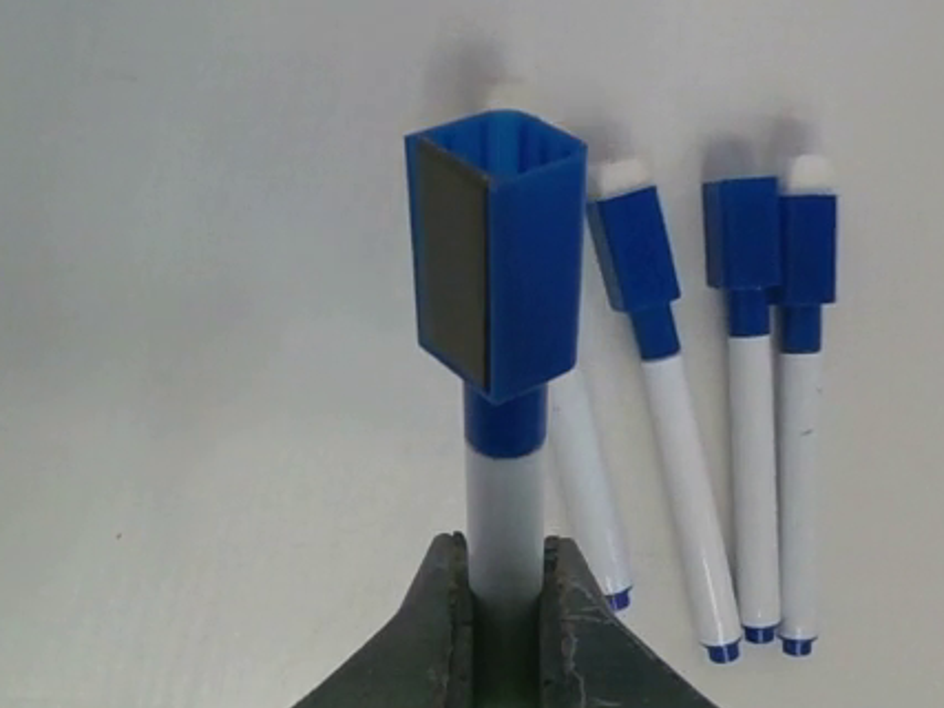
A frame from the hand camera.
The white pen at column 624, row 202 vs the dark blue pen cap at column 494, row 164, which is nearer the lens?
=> dark blue pen cap
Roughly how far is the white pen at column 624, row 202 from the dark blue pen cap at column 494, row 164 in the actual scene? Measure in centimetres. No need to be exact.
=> 12
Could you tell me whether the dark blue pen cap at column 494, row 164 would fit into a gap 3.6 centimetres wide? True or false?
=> true
